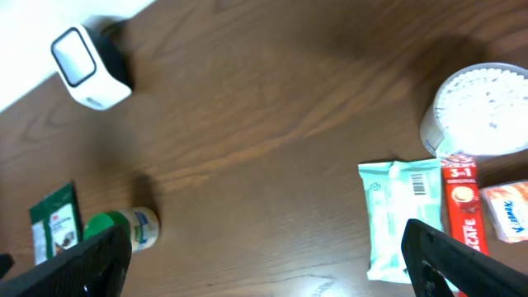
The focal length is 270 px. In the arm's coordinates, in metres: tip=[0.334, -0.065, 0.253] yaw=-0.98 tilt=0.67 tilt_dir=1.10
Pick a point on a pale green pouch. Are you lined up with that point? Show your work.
Pale green pouch: at (402, 184)
Spot straight below the gripper: (338, 203)
Offset right in the picture ≈ 0.072 m
Offset up in the picture ≈ 0.023 m
Picture right, in the arm's axes = (cos(yaw), sin(yaw)) = (cos(-0.98), sin(-0.98)) = (0.557, -0.830)
Picture up, in the arm's axes = (-sin(yaw), cos(yaw)) = (0.830, 0.557)
Move = offset right × picture right + offset up × picture up = 0.072 × (0.557, -0.830) + 0.023 × (0.830, 0.557) = (0.059, -0.047) m
New position = tip + move = (0.334, -0.065) + (0.059, -0.047) = (0.393, -0.112) m
Length of the move = √(0.059² + (-0.047)²) = 0.075 m
Lined up (within 0.02 m)? 0.075 ≥ 0.02, so no
